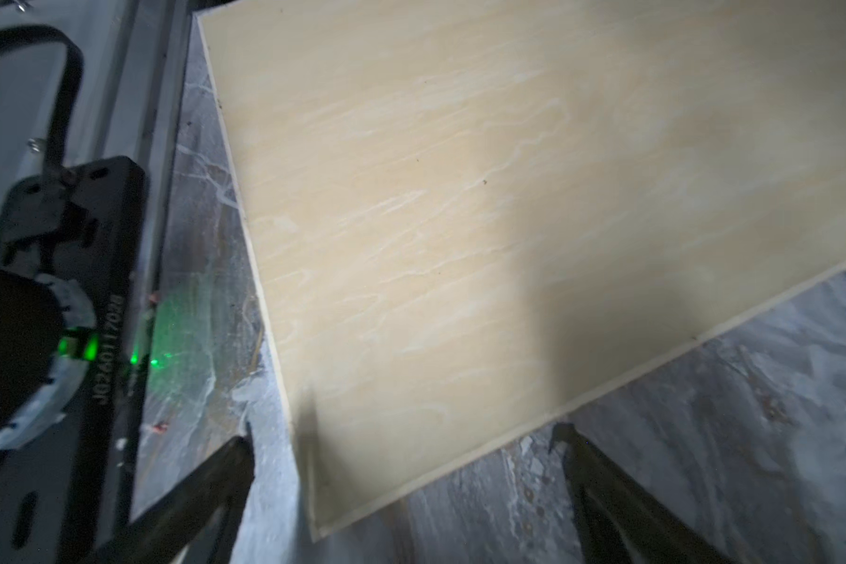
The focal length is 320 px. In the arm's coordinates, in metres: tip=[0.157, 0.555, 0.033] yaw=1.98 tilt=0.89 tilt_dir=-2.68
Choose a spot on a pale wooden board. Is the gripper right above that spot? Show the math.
Pale wooden board: at (541, 186)
Spot straight below the gripper: (414, 451)
Gap right in the picture: about 0.059 m
Gap up in the picture: about 0.104 m
Picture right, in the arm's axes = (cos(yaw), sin(yaw)) = (cos(1.98), sin(1.98)) = (-0.398, 0.917)
Picture up, in the arm's axes = (-sin(yaw), cos(yaw)) = (-0.917, -0.398)
Move = gap right * picture right + gap up * picture up = 0.059 * (-0.398, 0.917) + 0.104 * (-0.917, -0.398) = (-0.119, 0.013) m
Goal = tip + move = (0.157, 0.555) + (-0.119, 0.013) = (0.038, 0.568) m
Length of the move = sqrt((-0.119)^2 + 0.013^2) = 0.120 m
Lined up (within 0.02 m)? 0.120 >= 0.02, so no
